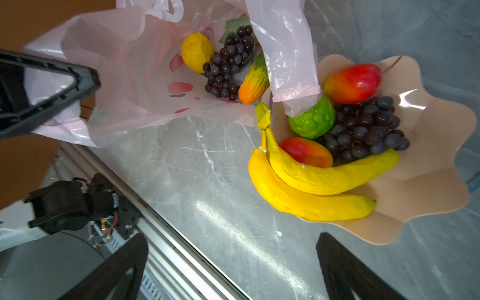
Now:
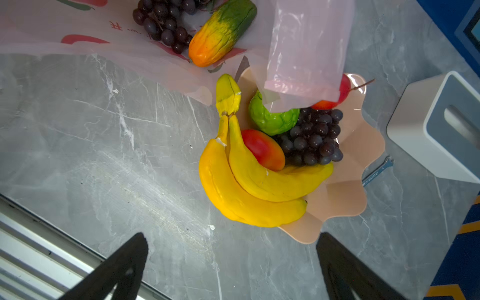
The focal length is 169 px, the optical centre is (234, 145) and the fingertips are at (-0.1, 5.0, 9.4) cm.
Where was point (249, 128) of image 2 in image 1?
[290, 137]
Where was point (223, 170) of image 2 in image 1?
[264, 168]
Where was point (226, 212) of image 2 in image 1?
[273, 203]
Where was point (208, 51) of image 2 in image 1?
[250, 91]
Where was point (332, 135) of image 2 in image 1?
[382, 123]
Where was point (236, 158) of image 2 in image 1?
[273, 158]
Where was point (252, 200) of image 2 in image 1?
[296, 193]
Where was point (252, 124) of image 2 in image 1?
[293, 133]
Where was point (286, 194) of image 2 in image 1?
[328, 185]
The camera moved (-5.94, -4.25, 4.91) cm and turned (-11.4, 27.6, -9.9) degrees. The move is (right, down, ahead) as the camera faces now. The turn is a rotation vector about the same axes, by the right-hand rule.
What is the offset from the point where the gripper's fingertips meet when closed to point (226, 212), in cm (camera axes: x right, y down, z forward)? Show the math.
Match in image 1: (273, 203)
Lens distortion: small
With the camera's turn undone = (273, 203) rotated by (11.4, -27.6, 9.9) degrees = (183, 166)
Parallax in y = 166 - 212 = -46 px
Pixels from centre = 166 - 145 = 21 px
Depth = (focal length * move down - pixels from centre * move ahead) / parallax = (169 * (-4.25) - 21 * 4.91) / (-46) = (-718.25 - 103.11) / (-46) = -821.36 / (-46) = 17.9 cm
Right of the camera ~ -0.8 cm
Down from the camera ~ 6.7 cm
From the fingertips = (right, down, depth) - fingertips = (-0.8, 6.7, 17.9) - (-0.1, 5.0, 9.4) = (-0.7, 1.7, 8.5) cm
Would the fingertips close on that exact spot? no
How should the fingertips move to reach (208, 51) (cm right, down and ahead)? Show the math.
Match in image 1: (250, 91)
Lens distortion: small
With the camera's turn undone = (250, 91) rotated by (11.4, -27.6, 9.9) degrees = (177, 42)
Parallax in x = 177 - 208 = -31 px
Pixels from centre = 177 - 234 = -57 px
Depth = (focal length * move right - pixels from centre * move ahead) / parallax = (169 * (-5.94) - (-57) * 4.91) / (-31) = (-1003.86 - (-279.87)) / (-31) = -723.99 / (-31) = 23.4 cm
Right of the camera ~ -3.6 cm
Down from the camera ~ -12.3 cm
From the fingertips = (right, down, depth) - fingertips = (-3.6, -12.3, 23.4) - (-0.1, 5.0, 9.4) = (-3.5, -17.3, 14.0) cm
Would the fingertips close on that exact spot? no
